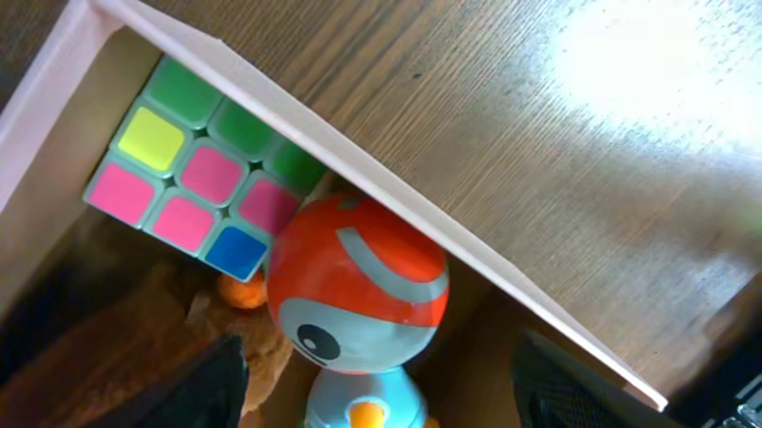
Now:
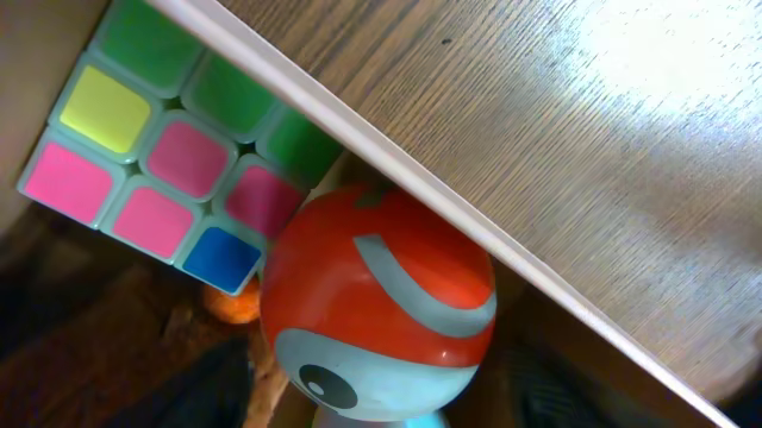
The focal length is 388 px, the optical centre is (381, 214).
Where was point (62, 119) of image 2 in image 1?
[119, 145]
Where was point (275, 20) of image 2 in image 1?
[275, 61]
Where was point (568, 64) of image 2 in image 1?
[520, 92]
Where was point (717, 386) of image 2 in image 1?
[675, 375]
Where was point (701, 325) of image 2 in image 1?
[655, 317]
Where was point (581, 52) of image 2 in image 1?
[530, 83]
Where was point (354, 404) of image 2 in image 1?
[338, 354]
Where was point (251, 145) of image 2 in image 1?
[259, 163]
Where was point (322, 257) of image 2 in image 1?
[313, 245]
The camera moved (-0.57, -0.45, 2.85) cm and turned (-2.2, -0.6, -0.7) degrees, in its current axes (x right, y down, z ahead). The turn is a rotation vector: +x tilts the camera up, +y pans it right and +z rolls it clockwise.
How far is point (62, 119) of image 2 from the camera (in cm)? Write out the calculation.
In image 1: (119, 145)
Lens distortion: small
Without the rotation = (119, 145) rotated by (2.2, 0.6, 0.7) degrees = (124, 127)
Disparity in x = 124 - 62 = 62 px
Pixels from centre = 124 - 381 = -257 px
Depth = (focal length * move right - pixels from centre * move ahead) / disparity = (388 * (-0.57) - (-257) * 2.85) / 62 = (-221.16 - (-732.45)) / 62 = 511.29 / 62 = 8.2 cm
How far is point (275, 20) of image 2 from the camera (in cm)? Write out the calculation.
In image 1: (275, 61)
Lens distortion: small
Without the rotation = (275, 61) rotated by (2.2, 0.6, 0.7) degrees = (280, 43)
Disparity in y = 43 - 20 = 23 px
Pixels from centre = 43 - 214 = -171 px
Depth = (focal length * move down - pixels from centre * move ahead) / disparity = (388 * (-0.45) - (-171) * 2.85) / 23 = (-174.6 - (-487.35)) / 23 = 312.75 / 23 = 13.6 cm
